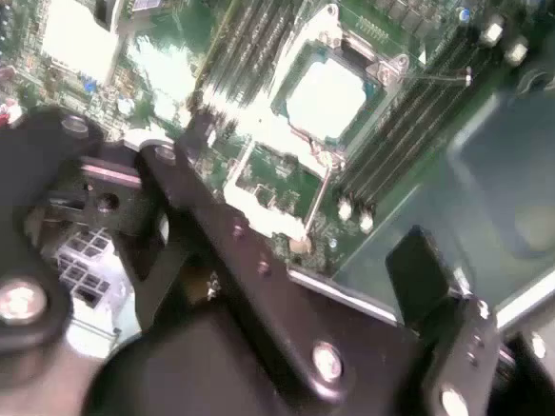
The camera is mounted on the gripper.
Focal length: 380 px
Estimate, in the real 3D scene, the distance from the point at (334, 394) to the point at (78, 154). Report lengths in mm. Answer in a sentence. The direct distance between the point at (334, 394) and the point at (78, 154) works out to 71mm.
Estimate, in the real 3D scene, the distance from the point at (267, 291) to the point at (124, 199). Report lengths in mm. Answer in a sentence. The direct distance between the point at (267, 291) and the point at (124, 199) works out to 45mm.
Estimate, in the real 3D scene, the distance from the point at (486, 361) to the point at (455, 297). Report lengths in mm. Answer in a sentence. The direct distance between the point at (486, 361) and the point at (455, 297) works out to 31mm.
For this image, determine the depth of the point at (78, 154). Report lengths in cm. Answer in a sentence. The point at (78, 154) sits 8.4cm from the camera.
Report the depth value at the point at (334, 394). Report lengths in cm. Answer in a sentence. The camera sees the point at (334, 394) at a depth of 5.8cm.
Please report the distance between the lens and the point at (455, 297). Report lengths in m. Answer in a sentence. Relative to the camera, the point at (455, 297) sits at a depth of 0.112m.
